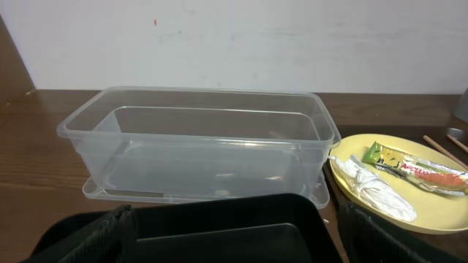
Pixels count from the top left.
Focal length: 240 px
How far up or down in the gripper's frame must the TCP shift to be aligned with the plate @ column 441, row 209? down: 14.0 centimetres
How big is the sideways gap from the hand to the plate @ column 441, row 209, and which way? right: 25.3 centimetres
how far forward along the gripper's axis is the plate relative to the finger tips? approximately 14.7 centimetres
